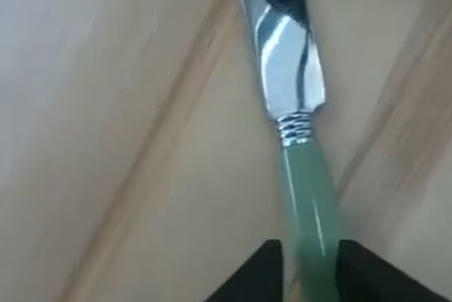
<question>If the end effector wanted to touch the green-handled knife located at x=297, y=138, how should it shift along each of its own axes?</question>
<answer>Left 0.3 cm, then up 2.5 cm, then forward 2.2 cm.</answer>
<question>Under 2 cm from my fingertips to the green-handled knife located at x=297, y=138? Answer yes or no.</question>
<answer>No.</answer>
